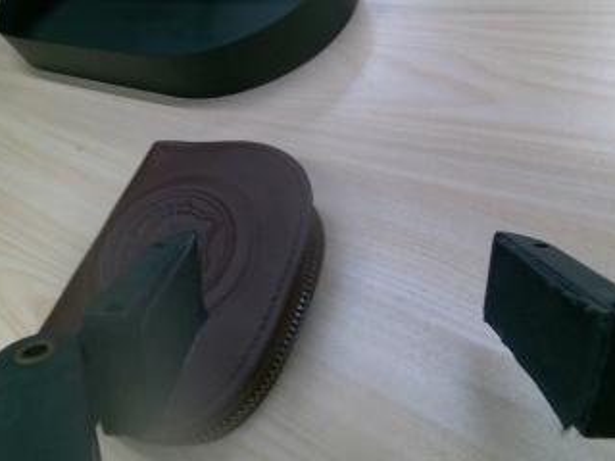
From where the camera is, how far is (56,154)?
244mm

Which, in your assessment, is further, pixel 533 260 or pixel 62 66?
pixel 62 66

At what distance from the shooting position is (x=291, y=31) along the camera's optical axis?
20.8 centimetres

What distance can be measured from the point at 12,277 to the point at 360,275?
0.555ft

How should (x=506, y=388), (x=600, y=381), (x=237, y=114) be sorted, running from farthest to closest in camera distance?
(x=237, y=114) > (x=506, y=388) > (x=600, y=381)

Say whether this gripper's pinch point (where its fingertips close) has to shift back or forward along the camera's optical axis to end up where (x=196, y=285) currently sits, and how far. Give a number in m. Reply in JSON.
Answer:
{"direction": "back", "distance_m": 0.018}

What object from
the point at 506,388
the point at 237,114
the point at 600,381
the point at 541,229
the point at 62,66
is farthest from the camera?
the point at 62,66

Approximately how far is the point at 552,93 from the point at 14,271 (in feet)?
0.850

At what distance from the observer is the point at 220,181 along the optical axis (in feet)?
0.518

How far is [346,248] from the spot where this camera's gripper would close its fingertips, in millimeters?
49

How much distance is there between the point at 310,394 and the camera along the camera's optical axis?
0.136 meters

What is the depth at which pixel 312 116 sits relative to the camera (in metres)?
0.203

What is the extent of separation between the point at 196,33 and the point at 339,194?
171mm

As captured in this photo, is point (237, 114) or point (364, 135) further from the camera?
point (237, 114)

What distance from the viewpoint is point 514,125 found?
170 millimetres

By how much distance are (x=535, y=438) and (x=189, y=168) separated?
14.6 centimetres

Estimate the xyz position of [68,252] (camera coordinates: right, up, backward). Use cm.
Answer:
(-11.5, -1.1, -19.9)

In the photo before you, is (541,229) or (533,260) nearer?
(533,260)

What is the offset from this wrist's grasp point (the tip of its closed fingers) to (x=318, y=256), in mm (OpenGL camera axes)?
(-5, -1, -41)

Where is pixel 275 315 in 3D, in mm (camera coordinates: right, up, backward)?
(-10, -26, -128)

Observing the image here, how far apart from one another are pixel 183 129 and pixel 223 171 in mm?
80

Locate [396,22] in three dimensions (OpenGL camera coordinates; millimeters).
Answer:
(48, 112, -224)

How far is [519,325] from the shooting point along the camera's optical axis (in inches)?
3.37

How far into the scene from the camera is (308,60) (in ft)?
0.740

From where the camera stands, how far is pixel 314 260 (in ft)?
0.488

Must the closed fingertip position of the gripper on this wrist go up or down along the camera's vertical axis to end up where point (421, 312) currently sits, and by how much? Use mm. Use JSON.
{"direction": "down", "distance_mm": 19}
